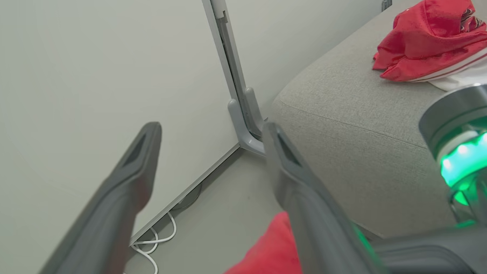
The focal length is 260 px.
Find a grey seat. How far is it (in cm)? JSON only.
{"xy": [347, 113], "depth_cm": 47.2}
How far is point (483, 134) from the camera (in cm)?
10.6
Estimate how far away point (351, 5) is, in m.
1.198
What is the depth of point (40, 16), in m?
0.479
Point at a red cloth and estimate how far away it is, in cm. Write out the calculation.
Pixel: (438, 39)
Opposite edges: (411, 7), (445, 76)
Size in pixels = √((445 − 411)² + (76 − 7)²) = 77 px
True size ≈ 12.1 cm
Depth = focal length × true size / size in pixels = 260 × 12.1 / 77 = 40.9 cm
